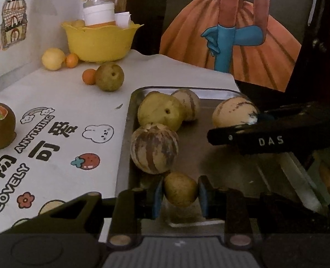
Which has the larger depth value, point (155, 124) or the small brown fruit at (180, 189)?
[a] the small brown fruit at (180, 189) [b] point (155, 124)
b
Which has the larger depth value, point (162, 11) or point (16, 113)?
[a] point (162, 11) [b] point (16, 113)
a
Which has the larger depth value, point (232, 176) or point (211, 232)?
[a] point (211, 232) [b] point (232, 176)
b
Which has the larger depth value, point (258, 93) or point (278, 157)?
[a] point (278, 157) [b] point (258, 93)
b
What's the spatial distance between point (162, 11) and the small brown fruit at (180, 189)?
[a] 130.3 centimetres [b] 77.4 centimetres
b
